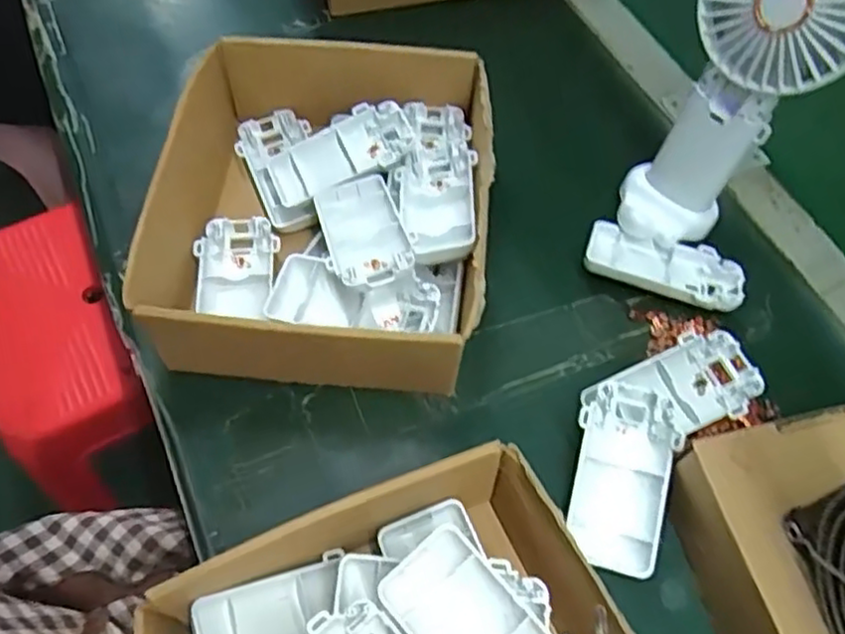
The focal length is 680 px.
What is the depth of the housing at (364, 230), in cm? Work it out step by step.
Endpoints: (341, 183), (381, 283)
Actual size ≈ 6.3 cm
Apparent size = sqrt((381 - 341)^2 + (283 - 183)^2) = 108 px
Distance = focal length * actual size / apparent size = 680 * 6.3 / 108 = 39.7 cm
